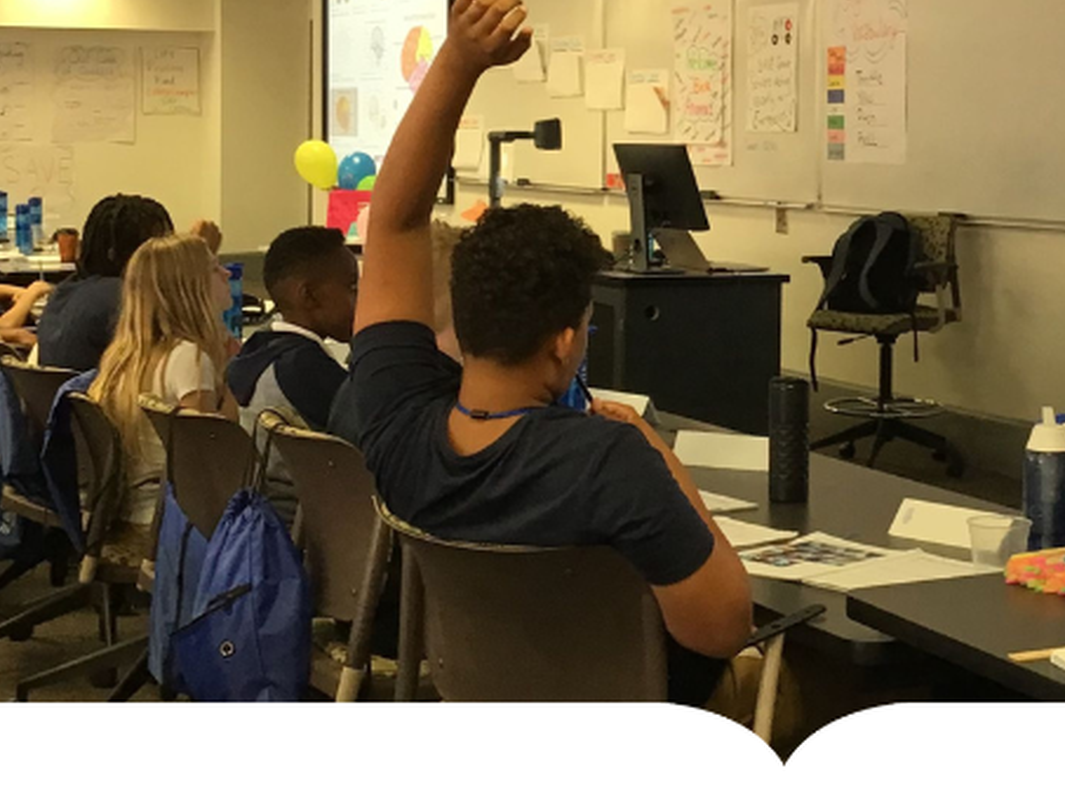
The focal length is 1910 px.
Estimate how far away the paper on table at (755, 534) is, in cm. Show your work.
Edges: (715, 518), (797, 536)
True size ≈ 11.4 cm
Apparent size = sqrt((797 - 715)^2 + (536 - 518)^2) = 84 px
Distance = focal length * true size / apparent size = 1910 * 11.4 / 84 = 259.2 cm
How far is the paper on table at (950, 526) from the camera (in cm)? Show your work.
Edges: (903, 500), (998, 515)
True size ≈ 13.5 cm
Apparent size = sqrt((998 - 903)^2 + (515 - 500)^2) = 96 px
Distance = focal length * true size / apparent size = 1910 * 13.5 / 96 = 268.6 cm
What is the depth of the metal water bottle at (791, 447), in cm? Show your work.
Edges: (788, 375), (788, 505)
True size ≈ 19.5 cm
Apparent size = 505 - 375 = 130 px
Distance = focal length * true size / apparent size = 1910 * 19.5 / 130 = 286.5 cm
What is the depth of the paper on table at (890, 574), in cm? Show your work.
Edges: (804, 581), (999, 569)
True size ≈ 24.1 cm
Apparent size = sqrt((999 - 804)^2 + (581 - 569)^2) = 195 px
Distance = focal length * true size / apparent size = 1910 * 24.1 / 195 = 236.1 cm
